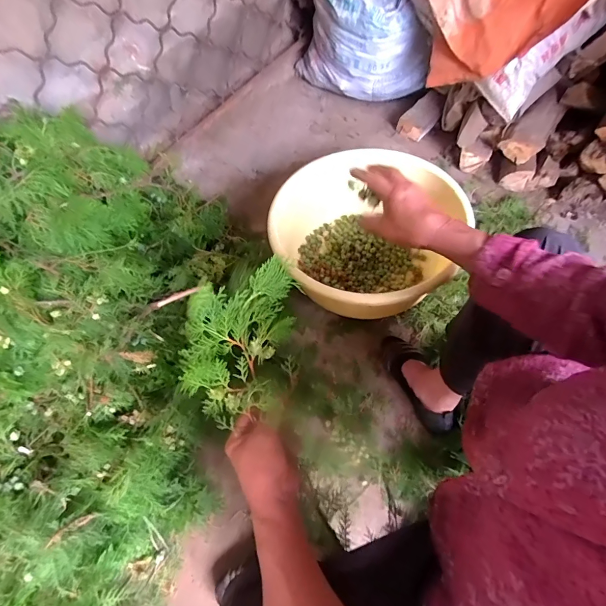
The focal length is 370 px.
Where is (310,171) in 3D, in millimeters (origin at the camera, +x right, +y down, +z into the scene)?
(19, -341, 965)

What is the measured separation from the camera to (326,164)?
3.121 feet

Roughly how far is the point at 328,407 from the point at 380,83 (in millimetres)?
1027

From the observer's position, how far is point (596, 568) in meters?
0.209

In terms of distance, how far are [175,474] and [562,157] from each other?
123.4cm

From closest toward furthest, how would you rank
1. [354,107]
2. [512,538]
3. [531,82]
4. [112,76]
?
[512,538] → [531,82] → [112,76] → [354,107]

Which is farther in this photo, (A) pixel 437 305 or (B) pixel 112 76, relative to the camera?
(B) pixel 112 76

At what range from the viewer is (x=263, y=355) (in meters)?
0.419

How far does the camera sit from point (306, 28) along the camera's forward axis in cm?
127.8

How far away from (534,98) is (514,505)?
1.055 m

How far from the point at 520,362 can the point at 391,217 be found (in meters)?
0.266

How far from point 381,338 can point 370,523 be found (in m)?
0.376

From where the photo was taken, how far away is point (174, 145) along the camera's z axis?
1185mm

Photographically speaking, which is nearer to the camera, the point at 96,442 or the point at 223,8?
the point at 96,442

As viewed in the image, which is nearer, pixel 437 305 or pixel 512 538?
pixel 512 538

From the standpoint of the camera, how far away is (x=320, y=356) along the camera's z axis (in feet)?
2.824

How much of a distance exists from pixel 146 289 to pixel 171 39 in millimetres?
763

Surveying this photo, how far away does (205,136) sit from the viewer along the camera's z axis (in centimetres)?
129.9

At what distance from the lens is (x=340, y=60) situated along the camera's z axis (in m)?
1.157

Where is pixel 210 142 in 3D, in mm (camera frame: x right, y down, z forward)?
(-325, -562, 1301)

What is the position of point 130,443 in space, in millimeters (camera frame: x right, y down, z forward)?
(-317, 259, 685)

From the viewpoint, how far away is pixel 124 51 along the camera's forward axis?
105.2cm

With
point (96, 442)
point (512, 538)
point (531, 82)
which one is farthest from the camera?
point (531, 82)
